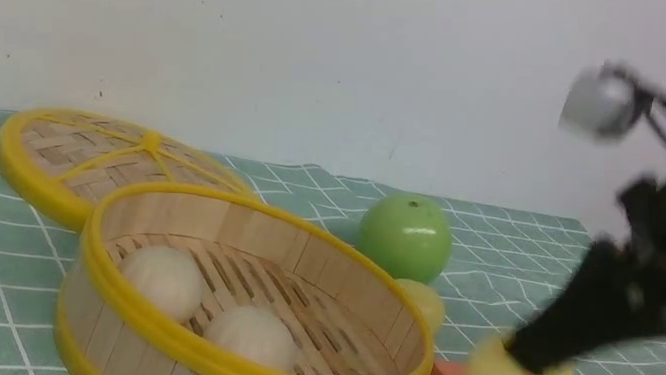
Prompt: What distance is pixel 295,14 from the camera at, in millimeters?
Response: About 849 millimeters.

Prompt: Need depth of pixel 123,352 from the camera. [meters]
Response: 0.435 meters from the camera.

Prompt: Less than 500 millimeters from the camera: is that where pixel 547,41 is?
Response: nope

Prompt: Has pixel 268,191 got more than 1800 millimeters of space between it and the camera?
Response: nope

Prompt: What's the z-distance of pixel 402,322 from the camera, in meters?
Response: The camera is 0.571 meters from pixel 402,322.

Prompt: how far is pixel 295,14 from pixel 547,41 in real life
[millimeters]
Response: 319 millimeters or so.

